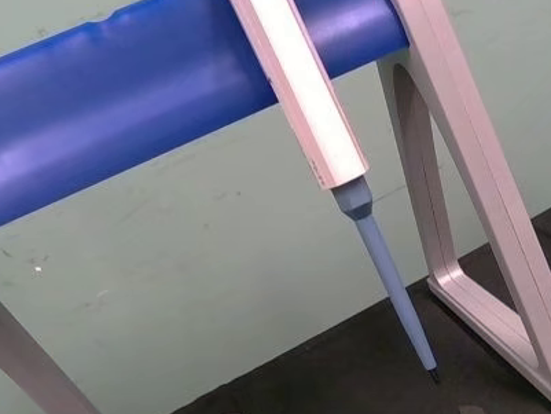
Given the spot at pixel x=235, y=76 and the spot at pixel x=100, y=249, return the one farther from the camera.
The spot at pixel x=100, y=249
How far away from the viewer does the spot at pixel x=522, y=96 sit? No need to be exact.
29 inches
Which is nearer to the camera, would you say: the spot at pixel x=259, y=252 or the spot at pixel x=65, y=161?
The spot at pixel x=65, y=161
